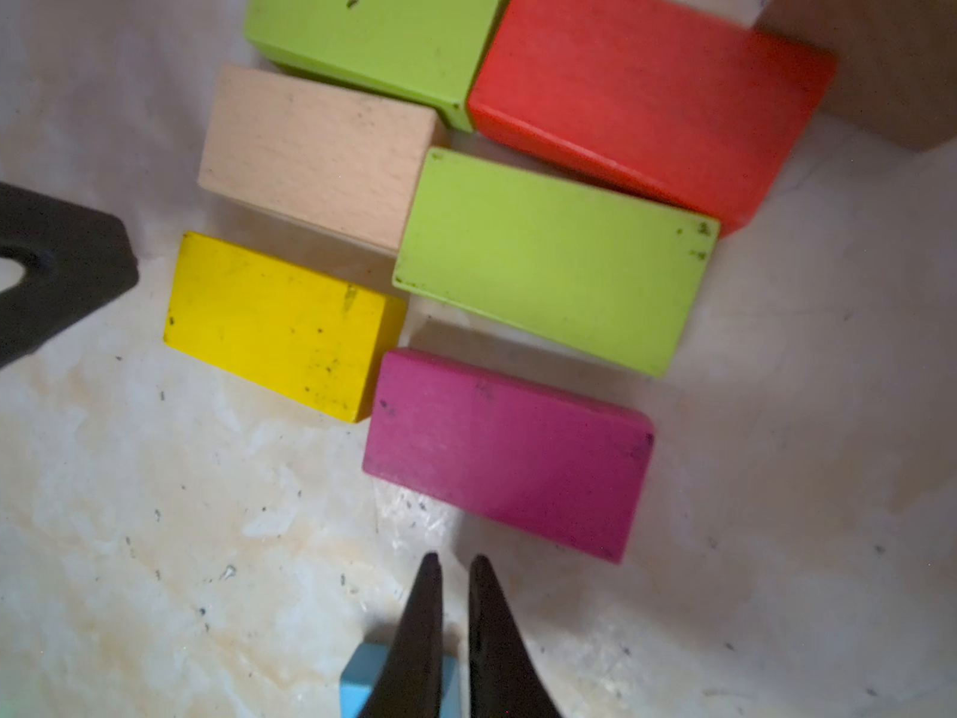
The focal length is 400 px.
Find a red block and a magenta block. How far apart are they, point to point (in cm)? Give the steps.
Red block: pixel (651, 96), depth ≈ 7.8 cm
Magenta block: pixel (523, 452), depth ≈ 8.9 cm
Gap in the image plane ≈ 7.1 cm
Depth gap = 8.9 - 7.8 = 1.1 cm
Distance = √(gap in the image plane² + depth gap²) = √(7.1² + 1.1²) = 7.2 cm
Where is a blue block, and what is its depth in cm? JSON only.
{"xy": [363, 669], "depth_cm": 10.5}
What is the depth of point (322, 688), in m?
0.12
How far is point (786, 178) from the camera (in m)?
0.09
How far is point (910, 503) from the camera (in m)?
0.08
